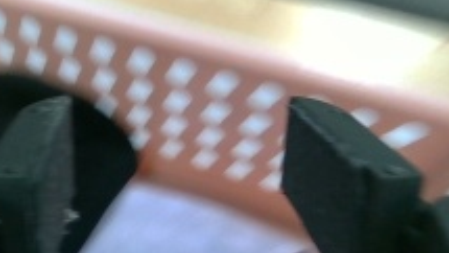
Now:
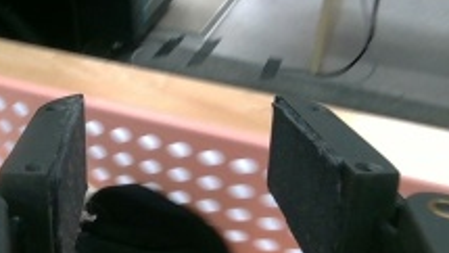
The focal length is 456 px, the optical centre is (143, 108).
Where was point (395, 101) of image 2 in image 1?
out of view
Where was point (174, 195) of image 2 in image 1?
[103, 103]
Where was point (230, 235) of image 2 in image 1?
[165, 147]
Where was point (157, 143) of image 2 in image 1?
[75, 42]
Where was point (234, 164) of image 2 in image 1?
[169, 70]
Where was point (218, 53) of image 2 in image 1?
out of view
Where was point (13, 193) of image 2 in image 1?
on the gripper
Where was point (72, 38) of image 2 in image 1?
out of view
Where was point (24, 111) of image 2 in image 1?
out of view
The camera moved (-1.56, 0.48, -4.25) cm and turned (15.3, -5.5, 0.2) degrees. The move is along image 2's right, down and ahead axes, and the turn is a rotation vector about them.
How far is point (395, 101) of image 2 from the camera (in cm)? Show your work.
Same point in image 1: out of view, so can't triangulate
Depth by eye ≈ 137.5 cm
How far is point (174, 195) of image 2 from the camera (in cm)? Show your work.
Same point in image 1: (103, 103)
Lens distortion: small
Corrected for the turn = (103, 103) rotated by (-15.3, 5.5, -0.2) degrees = (147, 227)
Parallax in y = 227 − 195 = 32 px
Pixels from centre = 227 − 108 = 119 px
Depth = (focal length × move down − pixels from centre × move ahead) / parallax = (456 × 0.48 − 119 × (-4.25)) / 32 = (218.88 − (-505.75)) / 32 = 724.63 / 32 = 22.6 cm
